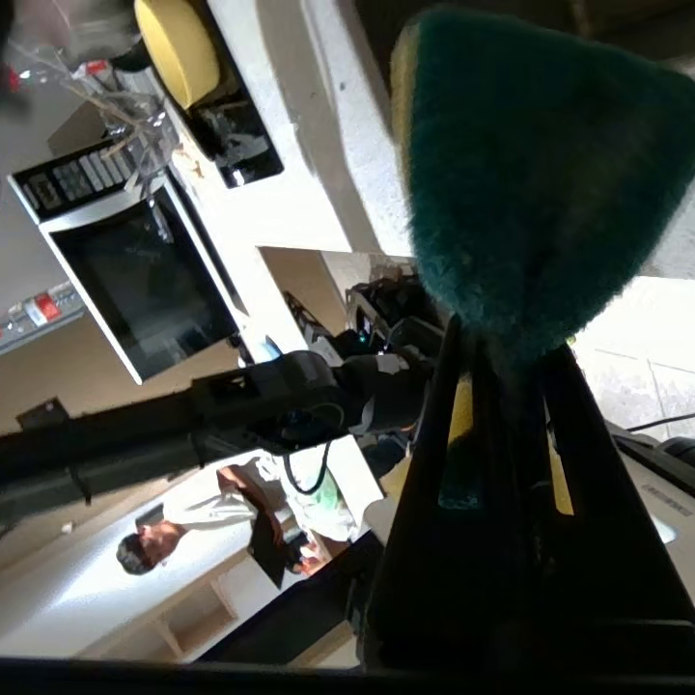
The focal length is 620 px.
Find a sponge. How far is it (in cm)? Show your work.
Position in the image: (558, 133)
Opposite edges: (476, 330), (576, 38)
Size in pixels = sqrt((576 - 476)^2 + (330 - 38)^2) = 309 px
True size: about 4.6 cm
Distance from the camera = focal length * true size / size in pixels = 620 * 4.6 / 309 = 9.2 cm
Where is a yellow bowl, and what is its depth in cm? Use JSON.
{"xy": [172, 27], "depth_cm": 67.0}
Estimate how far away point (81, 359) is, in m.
2.944
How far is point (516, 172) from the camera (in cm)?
9.5
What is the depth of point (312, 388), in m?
0.595
